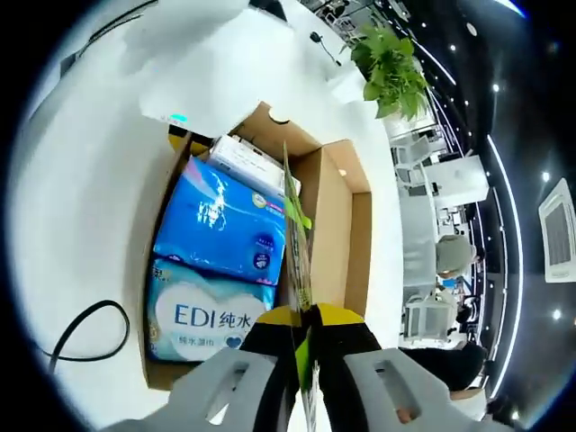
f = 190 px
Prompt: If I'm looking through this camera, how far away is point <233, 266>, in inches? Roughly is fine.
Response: 6 inches

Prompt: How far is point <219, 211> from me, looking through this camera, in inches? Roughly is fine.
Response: 6 inches

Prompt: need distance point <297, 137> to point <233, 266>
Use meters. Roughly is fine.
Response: 0.17 meters

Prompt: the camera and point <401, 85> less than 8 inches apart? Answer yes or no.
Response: no

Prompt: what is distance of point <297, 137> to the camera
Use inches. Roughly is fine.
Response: 9 inches

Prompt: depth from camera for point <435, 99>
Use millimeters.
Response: 3703 millimeters

